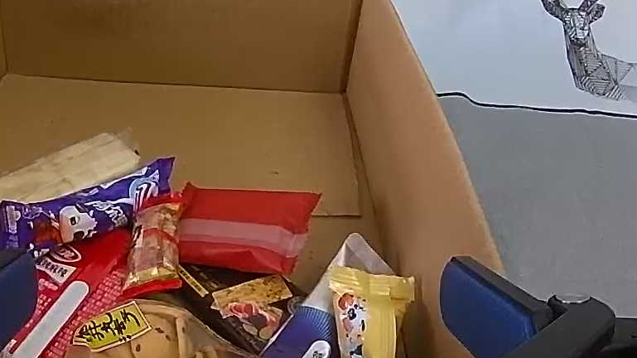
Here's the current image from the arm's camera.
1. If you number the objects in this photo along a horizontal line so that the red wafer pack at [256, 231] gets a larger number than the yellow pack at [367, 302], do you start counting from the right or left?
right
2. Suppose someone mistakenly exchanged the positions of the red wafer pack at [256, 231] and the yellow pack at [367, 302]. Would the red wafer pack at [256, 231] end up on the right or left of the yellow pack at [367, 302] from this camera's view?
right
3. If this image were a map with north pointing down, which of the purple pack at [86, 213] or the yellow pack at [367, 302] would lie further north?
the yellow pack
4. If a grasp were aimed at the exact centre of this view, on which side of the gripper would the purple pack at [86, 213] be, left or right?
left
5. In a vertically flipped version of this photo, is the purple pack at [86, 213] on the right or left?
left
